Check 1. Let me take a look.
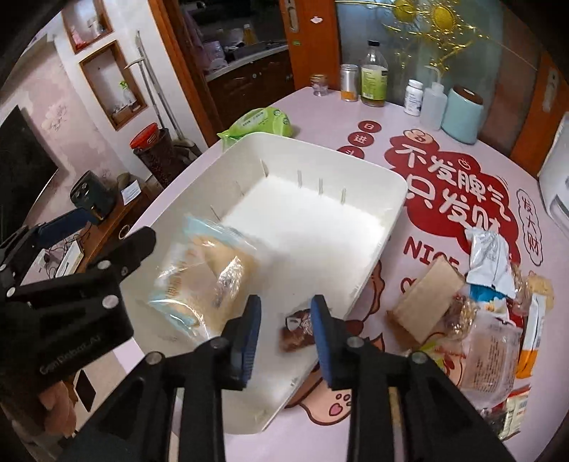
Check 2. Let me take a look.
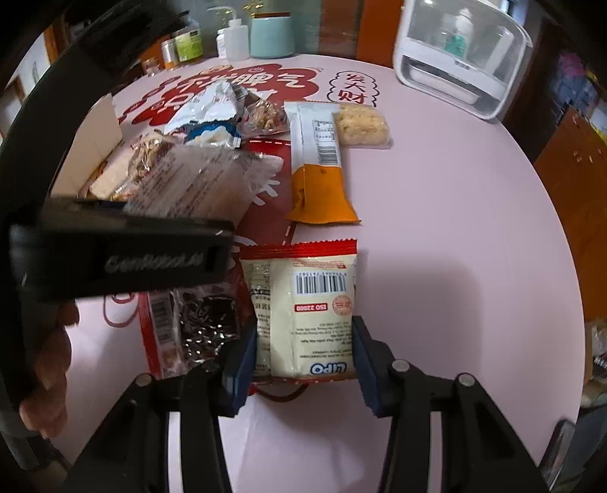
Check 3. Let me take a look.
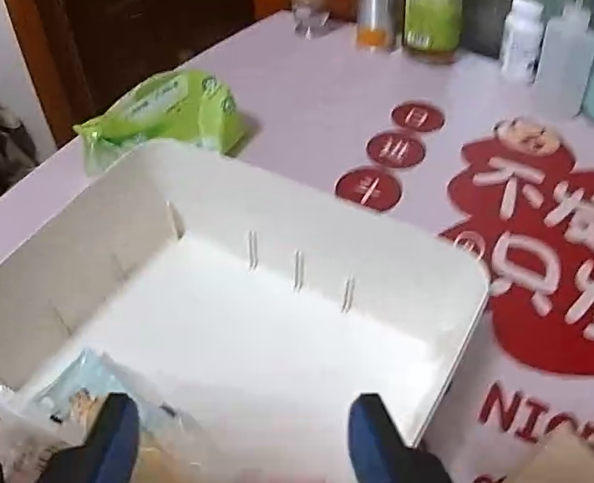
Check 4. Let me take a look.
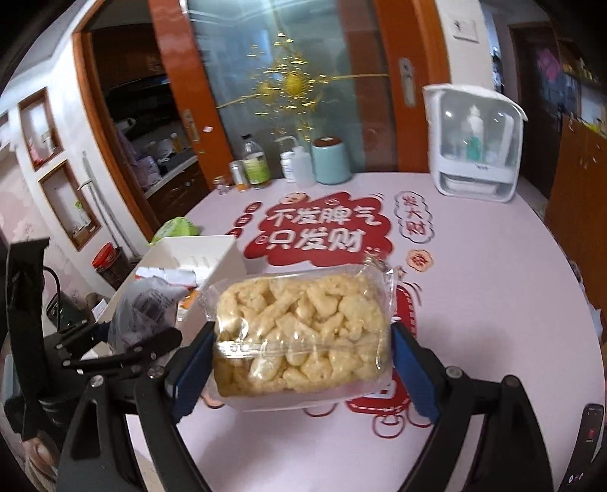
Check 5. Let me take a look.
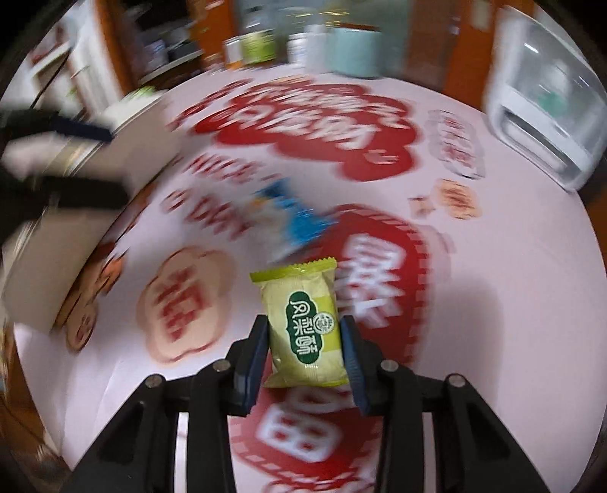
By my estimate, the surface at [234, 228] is 182mm from the camera.
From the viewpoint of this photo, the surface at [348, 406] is 117mm away.
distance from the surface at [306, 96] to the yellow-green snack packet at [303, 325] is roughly 367mm
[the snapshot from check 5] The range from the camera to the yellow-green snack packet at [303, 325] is 112mm.
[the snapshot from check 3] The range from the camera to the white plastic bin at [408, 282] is 295mm.
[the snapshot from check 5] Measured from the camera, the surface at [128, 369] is 125mm away.
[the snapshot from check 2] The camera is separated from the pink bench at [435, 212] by 185mm.
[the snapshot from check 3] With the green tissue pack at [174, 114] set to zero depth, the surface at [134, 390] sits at -150mm.
